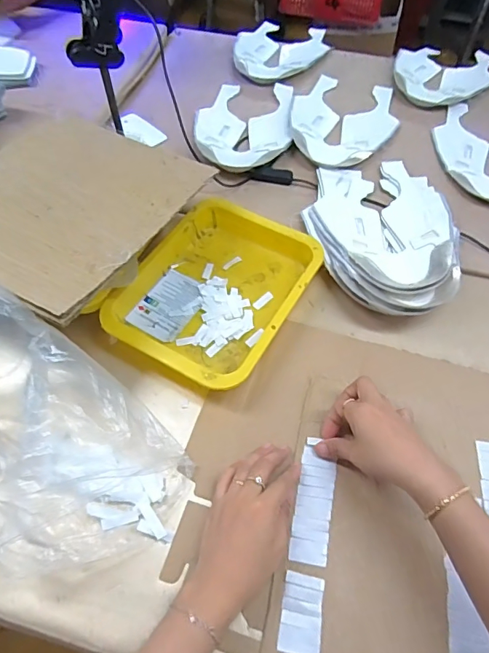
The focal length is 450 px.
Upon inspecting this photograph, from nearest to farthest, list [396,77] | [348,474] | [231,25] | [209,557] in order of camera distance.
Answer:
1. [209,557]
2. [348,474]
3. [396,77]
4. [231,25]

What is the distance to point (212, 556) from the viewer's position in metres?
0.397

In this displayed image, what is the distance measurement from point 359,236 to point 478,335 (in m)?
0.200

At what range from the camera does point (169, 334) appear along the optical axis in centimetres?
56.2

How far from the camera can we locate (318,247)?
59.5 centimetres

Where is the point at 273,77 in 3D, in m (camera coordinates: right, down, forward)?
(0.054, -0.470, 0.855)

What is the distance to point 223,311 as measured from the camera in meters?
0.576

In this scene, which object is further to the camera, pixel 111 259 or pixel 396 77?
pixel 396 77

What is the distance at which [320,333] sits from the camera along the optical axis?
57.2 cm

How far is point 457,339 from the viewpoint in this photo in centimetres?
56.5

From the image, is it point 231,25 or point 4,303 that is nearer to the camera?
point 4,303

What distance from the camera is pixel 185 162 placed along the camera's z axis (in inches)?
23.17

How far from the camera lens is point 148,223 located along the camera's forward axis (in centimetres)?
51.6

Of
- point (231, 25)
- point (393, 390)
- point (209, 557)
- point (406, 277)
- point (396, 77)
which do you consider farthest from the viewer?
point (231, 25)

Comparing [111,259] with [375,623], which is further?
[111,259]

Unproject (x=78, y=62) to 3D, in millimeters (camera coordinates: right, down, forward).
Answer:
(-211, -335, 574)

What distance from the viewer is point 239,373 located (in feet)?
1.621

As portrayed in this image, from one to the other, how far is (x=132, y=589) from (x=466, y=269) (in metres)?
0.558

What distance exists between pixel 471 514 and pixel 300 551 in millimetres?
159

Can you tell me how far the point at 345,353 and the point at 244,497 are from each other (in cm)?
22.0

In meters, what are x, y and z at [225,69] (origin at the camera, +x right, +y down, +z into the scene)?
(-0.037, -0.497, 0.877)

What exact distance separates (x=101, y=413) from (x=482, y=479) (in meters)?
0.396

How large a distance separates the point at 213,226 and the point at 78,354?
297 millimetres
